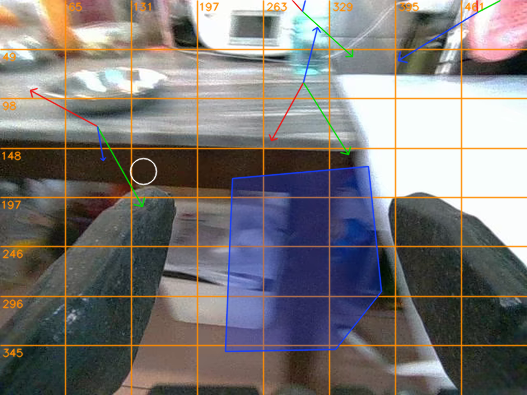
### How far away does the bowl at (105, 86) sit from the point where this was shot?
About 49.7 cm.

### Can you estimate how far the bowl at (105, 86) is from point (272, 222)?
It comes to 59.1 cm.

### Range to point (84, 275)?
Depth: 6.0 cm.

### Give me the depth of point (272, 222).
Roughly 96.7 cm.

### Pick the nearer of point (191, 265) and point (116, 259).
Closer: point (116, 259)

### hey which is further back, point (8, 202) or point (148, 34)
I'd go with point (8, 202).

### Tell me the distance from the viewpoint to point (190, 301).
Point (190, 301) sits about 92.0 cm away.

